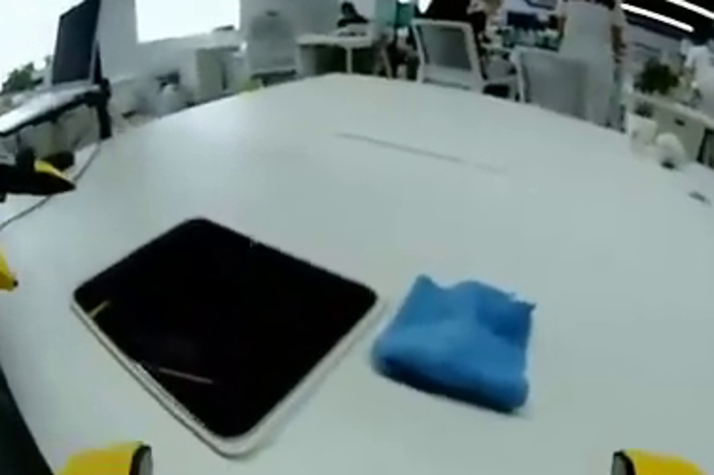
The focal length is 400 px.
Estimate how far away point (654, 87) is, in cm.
225.7
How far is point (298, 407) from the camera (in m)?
0.22
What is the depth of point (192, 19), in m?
4.06
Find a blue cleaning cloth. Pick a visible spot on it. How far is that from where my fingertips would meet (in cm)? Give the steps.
Where the fingertips would meet: pixel (399, 439), depth ≈ 12.8 cm
Blue cleaning cloth: pixel (457, 341), depth ≈ 23.8 cm
Forward = object depth - fingertip depth = 23.8 - 12.8 = 11.0 cm
Right of the fingertips ≈ 4.5 cm
Down from the fingertips ≈ -1.5 cm
Distance = sqrt(forward^2 + right^2 + down^2) = sqrt(11.0^2 + 4.5^2 + (-1.5)^2) = 12.0 cm
